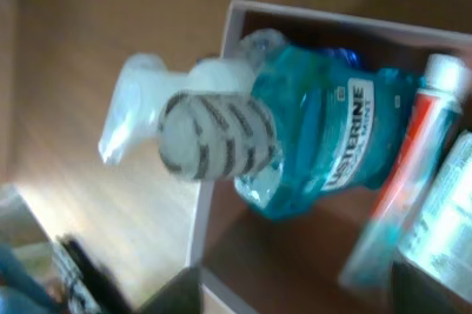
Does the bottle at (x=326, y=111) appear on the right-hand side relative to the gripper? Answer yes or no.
Yes
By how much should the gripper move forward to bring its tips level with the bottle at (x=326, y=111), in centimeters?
9.3 centimeters
